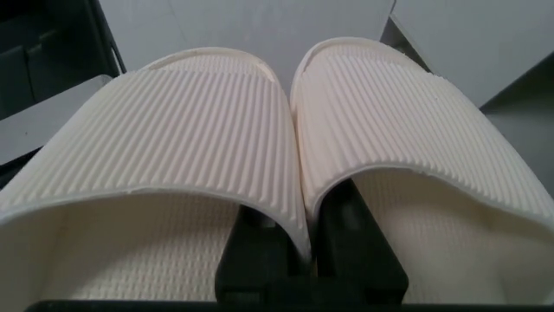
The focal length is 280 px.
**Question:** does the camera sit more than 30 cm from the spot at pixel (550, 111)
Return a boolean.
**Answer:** true

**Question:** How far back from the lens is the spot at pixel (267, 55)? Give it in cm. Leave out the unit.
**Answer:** 72.5

